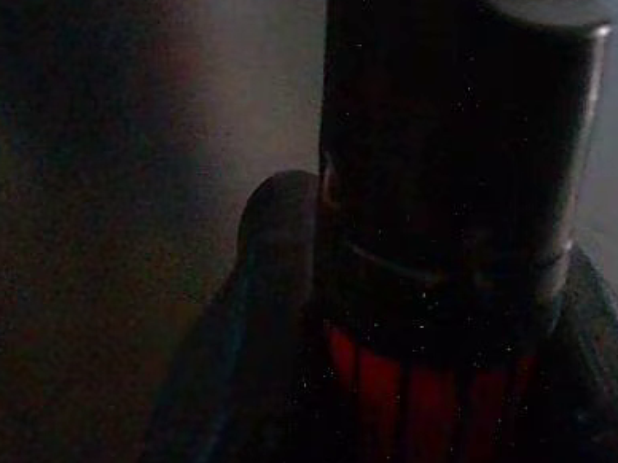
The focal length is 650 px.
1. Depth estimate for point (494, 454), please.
65 mm
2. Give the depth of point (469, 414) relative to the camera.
62 mm
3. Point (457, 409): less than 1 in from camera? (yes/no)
no
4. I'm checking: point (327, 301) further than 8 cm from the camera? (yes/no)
no
